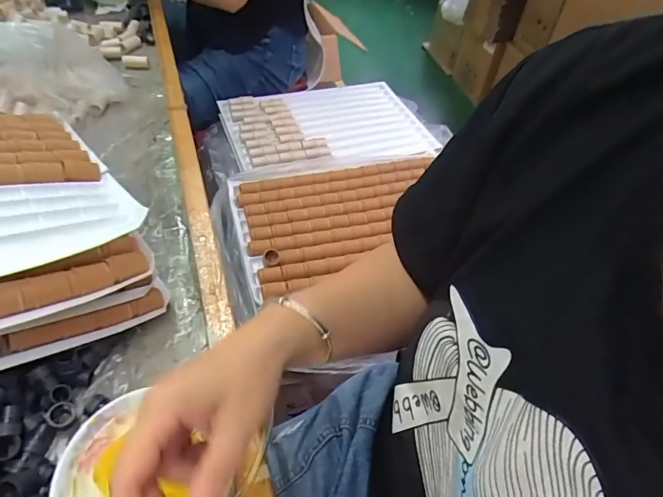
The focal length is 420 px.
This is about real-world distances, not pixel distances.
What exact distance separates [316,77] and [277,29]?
238 millimetres

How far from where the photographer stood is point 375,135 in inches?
39.85

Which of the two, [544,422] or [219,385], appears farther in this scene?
[219,385]

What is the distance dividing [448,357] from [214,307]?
271 millimetres

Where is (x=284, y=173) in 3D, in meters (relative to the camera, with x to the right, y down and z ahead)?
(-0.092, -0.145, 0.827)

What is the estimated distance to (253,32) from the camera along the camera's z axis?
1.022 m

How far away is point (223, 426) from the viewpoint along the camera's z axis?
0.757ft

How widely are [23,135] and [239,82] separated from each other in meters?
0.692

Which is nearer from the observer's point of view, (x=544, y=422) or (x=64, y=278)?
(x=544, y=422)

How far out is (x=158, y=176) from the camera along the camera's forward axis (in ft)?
2.043

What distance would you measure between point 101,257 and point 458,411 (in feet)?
1.074

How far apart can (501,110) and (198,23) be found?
933mm

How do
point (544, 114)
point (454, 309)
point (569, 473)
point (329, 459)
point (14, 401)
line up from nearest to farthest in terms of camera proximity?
point (569, 473) → point (544, 114) → point (454, 309) → point (14, 401) → point (329, 459)

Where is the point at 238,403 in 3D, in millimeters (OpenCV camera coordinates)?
(-52, 87, 238)

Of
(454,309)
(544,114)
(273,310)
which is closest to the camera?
(544,114)

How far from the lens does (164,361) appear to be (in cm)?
43.5

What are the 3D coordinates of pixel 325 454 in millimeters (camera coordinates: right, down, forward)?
(-6, 212, 437)

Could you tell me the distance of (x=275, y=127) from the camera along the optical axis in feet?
3.201

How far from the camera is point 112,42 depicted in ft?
2.790

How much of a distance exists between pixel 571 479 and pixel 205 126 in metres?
1.097

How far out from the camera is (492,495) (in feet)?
0.760

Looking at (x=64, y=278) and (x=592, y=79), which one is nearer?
(x=592, y=79)

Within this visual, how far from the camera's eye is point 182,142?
0.661 m
